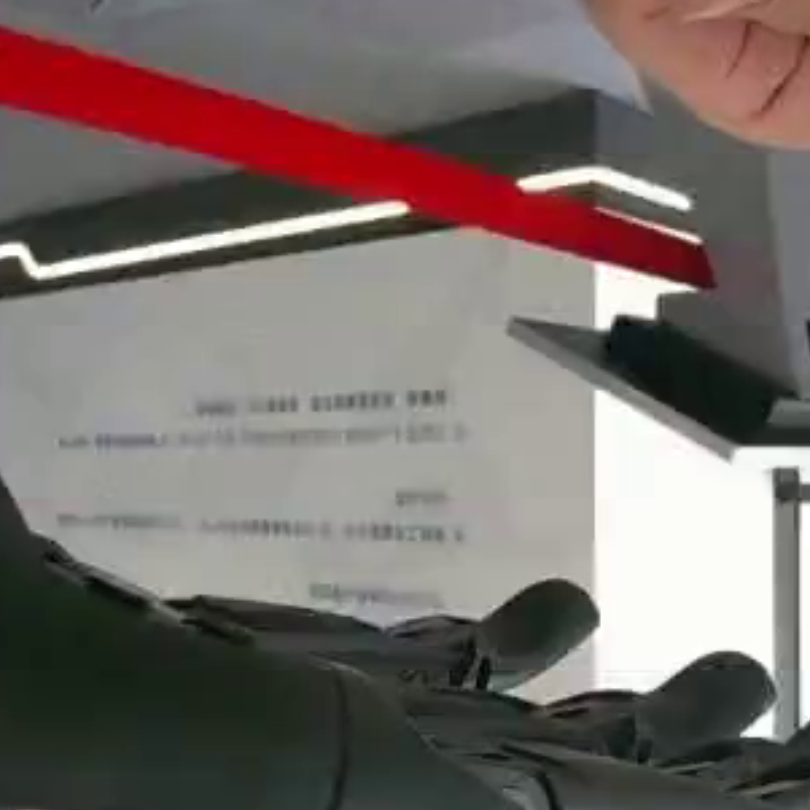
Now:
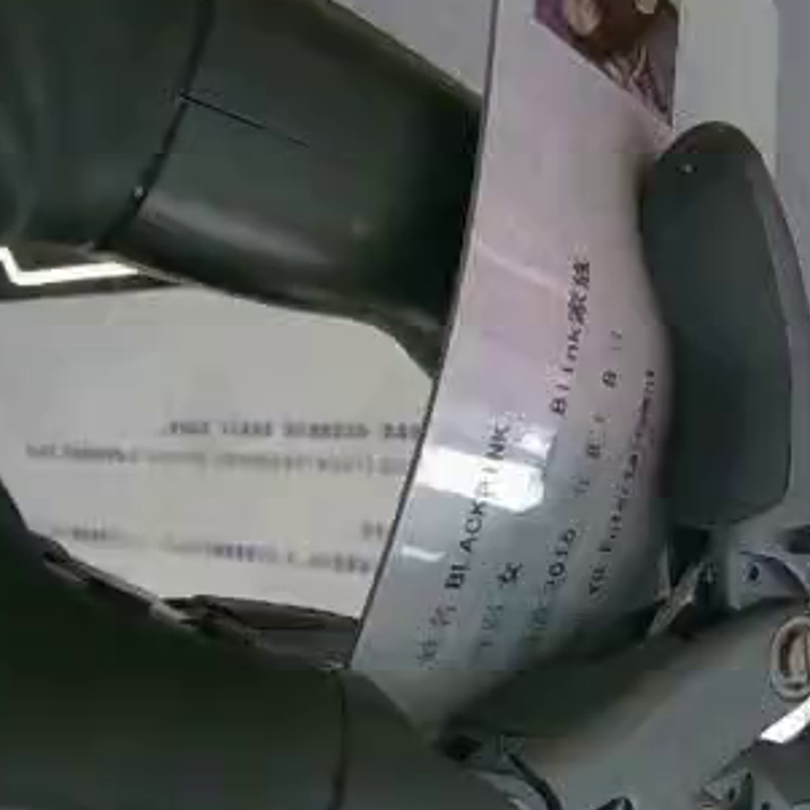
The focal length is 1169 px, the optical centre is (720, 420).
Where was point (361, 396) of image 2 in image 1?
[384, 364]
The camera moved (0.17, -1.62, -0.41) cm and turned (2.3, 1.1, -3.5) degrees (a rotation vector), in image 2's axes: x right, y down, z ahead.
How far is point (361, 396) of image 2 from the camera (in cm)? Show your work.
Match in image 1: (384, 364)
Lens distortion: small
Without the rotation = (384, 364) rotated by (-2.3, -1.1, 3.5) degrees = (363, 390)
Disparity in y = 390 - 396 = -6 px, too small to triangulate
Depth by eye ~ 344.3 cm
